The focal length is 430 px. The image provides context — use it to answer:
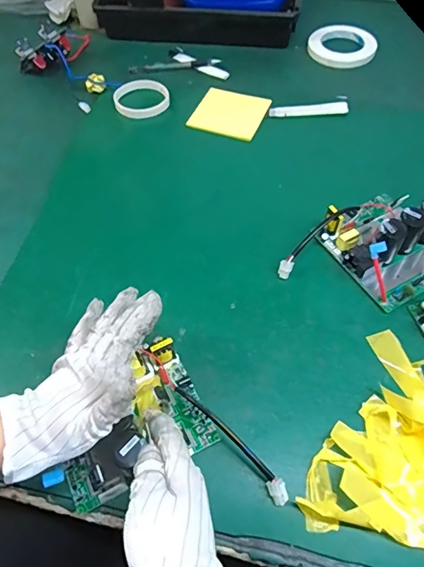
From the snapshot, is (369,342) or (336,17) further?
(336,17)

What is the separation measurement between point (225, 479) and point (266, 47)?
2.497 ft

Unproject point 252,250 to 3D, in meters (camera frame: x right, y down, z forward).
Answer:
(0.051, -0.041, 0.545)

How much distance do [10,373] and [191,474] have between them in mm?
254

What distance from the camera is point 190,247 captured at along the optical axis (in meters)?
0.549

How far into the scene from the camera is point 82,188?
604 millimetres

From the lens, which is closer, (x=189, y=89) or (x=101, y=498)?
(x=101, y=498)

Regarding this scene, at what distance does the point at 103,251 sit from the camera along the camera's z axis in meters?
0.549

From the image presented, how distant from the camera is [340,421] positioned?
421 millimetres

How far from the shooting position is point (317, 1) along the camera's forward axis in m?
0.880

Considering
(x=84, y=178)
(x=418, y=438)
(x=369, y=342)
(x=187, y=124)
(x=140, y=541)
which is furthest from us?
(x=187, y=124)

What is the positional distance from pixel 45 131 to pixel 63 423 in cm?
53.5

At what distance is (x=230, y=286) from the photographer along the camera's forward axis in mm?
515

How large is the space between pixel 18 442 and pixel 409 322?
0.399 metres

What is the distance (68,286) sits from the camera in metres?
0.521

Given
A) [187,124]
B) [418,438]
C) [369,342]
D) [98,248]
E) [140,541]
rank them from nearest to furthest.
[140,541]
[418,438]
[369,342]
[98,248]
[187,124]

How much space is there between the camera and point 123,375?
1.016 feet

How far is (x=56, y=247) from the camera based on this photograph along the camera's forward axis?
1.820 ft

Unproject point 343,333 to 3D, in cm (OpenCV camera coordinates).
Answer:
(14.4, 5.5, 47.7)

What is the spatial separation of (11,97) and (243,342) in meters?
0.658

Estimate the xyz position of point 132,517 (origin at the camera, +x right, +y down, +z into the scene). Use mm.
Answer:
(-51, 149, 277)

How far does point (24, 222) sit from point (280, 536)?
473 millimetres
